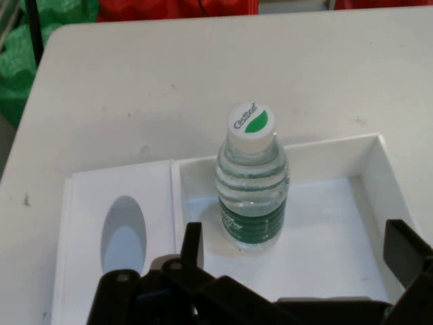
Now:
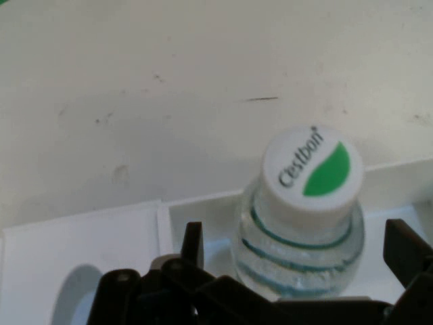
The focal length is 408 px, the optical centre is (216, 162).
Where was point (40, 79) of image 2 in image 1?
[87, 83]
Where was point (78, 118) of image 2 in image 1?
[114, 112]
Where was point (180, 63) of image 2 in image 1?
[190, 75]
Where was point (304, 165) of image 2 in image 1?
[246, 119]
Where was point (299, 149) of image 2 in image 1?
[245, 112]
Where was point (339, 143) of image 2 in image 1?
[264, 110]
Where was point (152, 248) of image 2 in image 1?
[168, 189]
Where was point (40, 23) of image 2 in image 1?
[86, 42]
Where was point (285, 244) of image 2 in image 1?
[240, 165]
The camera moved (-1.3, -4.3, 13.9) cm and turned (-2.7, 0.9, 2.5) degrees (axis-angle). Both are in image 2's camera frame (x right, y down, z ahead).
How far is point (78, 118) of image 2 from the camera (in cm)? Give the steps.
In image 1: (114, 112)
Lens distortion: small
With the camera's turn undone = (114, 112) rotated by (2.7, -0.9, -2.5) degrees = (104, 97)
Disparity in x = 104 - 78 = 26 px
Pixels from centre = 104 - 216 = -112 px
Depth = (focal length × move right - pixels from centre × move ahead) / disparity = (408 × (-1.3) - (-112) × 13.9) / 26 = (-530.4 - (-1556.8)) / 26 = 1026.4 / 26 = 39.5 cm
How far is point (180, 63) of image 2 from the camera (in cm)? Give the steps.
In image 1: (190, 75)
Lens distortion: small
With the camera's turn undone = (190, 75) rotated by (2.7, -0.9, -2.5) degrees = (179, 56)
Disparity in y = 56 - 63 = -7 px, too small to triangulate
Estimated depth ≈ 41.8 cm
